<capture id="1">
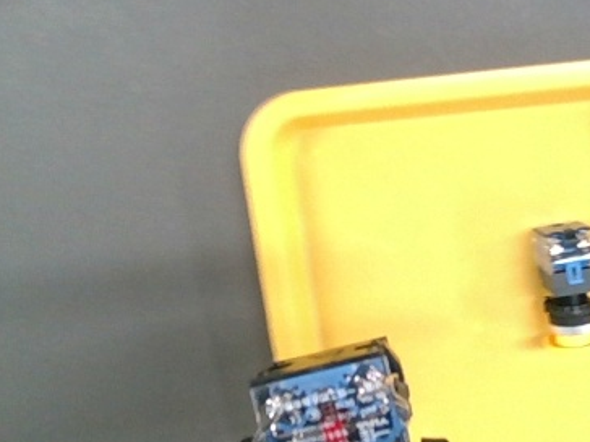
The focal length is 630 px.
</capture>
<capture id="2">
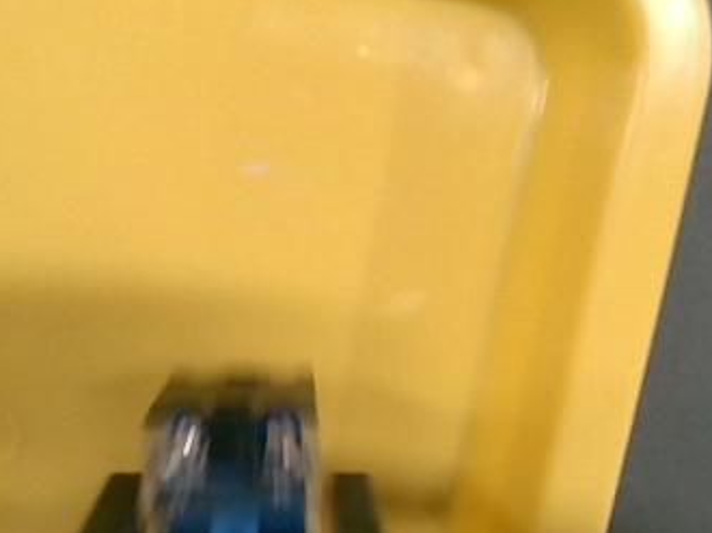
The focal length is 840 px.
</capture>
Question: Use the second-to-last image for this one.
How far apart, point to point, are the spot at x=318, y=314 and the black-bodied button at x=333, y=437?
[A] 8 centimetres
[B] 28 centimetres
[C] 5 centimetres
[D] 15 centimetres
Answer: B

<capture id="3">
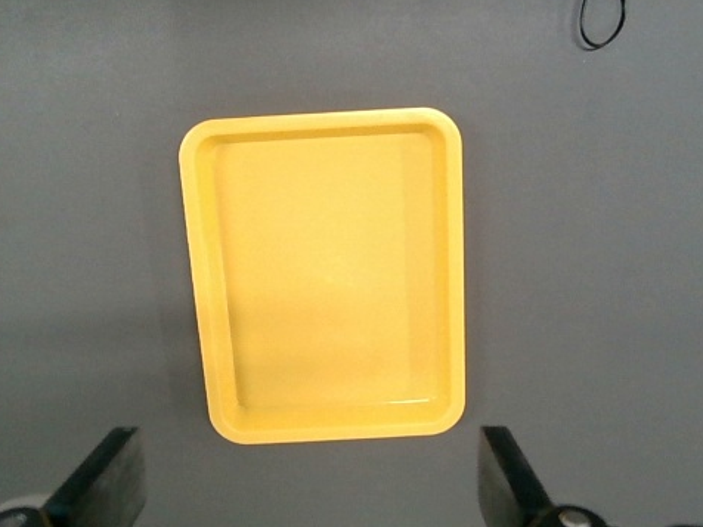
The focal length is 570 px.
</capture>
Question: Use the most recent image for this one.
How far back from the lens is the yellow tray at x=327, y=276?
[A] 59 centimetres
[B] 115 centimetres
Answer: A

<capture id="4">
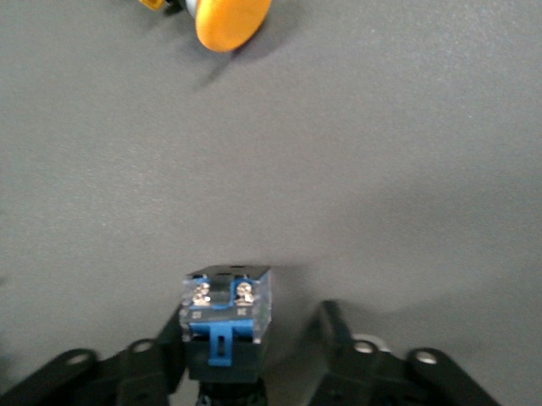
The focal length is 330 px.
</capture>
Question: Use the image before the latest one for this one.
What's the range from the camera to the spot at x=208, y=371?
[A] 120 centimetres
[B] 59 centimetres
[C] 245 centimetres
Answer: B

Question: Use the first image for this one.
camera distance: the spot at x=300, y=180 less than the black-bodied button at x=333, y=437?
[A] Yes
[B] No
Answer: B

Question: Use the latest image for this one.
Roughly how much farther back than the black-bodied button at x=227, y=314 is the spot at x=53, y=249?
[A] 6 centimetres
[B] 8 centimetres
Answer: A

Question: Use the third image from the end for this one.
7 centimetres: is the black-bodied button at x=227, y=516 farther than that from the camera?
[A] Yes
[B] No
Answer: A

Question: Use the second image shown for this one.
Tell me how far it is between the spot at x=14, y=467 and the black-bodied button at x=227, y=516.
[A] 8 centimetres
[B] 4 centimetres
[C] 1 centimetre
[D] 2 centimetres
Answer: A

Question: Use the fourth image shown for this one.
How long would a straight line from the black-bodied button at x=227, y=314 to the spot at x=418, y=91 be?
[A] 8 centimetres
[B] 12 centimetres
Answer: B

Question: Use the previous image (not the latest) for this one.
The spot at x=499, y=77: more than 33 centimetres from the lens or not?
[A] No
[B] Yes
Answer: B

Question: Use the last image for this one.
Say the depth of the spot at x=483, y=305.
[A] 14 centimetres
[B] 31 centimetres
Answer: A

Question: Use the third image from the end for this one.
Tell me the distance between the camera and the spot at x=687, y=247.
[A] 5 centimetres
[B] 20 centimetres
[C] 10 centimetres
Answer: B

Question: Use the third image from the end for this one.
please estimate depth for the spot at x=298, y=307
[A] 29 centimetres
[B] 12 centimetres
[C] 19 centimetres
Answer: C

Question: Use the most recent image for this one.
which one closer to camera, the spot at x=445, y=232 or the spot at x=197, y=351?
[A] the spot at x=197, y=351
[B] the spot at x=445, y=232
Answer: A

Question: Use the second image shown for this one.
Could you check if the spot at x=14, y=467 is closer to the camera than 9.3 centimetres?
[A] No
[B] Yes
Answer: A

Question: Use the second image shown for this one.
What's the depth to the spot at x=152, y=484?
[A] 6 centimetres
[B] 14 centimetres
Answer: B

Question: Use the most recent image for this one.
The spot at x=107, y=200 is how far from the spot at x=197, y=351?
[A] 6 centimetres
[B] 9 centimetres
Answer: B

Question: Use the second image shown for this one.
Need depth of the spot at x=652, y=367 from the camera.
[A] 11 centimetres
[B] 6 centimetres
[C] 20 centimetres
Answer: C

